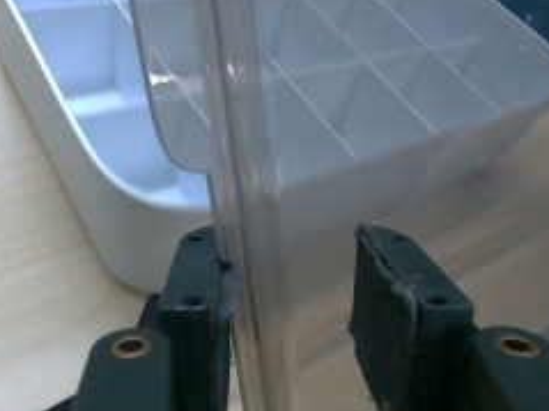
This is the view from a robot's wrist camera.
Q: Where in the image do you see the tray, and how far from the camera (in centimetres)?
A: (76, 127), 18.3 centimetres
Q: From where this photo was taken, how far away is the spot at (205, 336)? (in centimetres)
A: 7.3
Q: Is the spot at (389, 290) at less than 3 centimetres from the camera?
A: Nope.
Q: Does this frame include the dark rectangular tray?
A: Nope.
